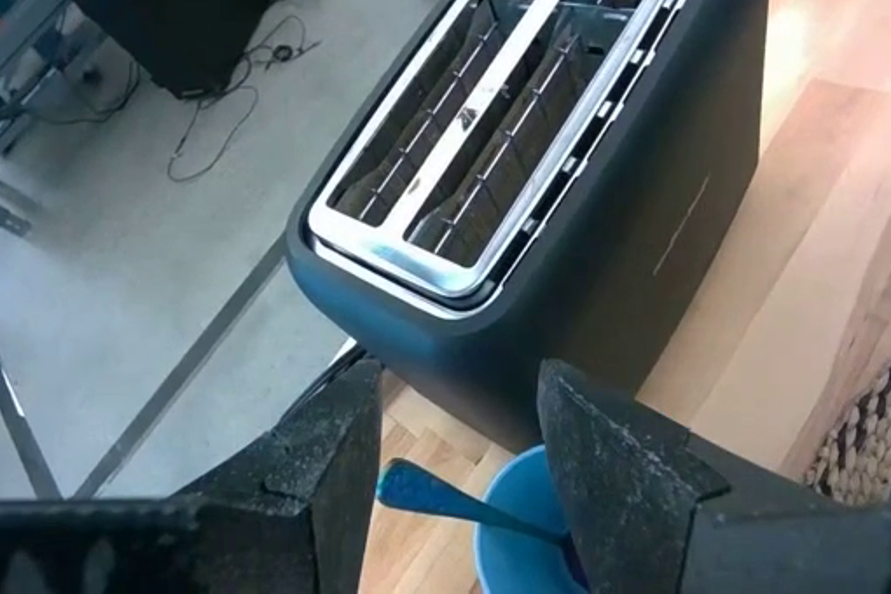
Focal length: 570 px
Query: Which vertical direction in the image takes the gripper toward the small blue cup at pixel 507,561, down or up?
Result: down
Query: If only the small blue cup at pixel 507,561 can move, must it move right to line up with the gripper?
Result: no
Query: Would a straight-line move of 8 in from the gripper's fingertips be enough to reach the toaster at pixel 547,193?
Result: yes
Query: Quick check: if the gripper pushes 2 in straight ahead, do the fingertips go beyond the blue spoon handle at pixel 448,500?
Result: no
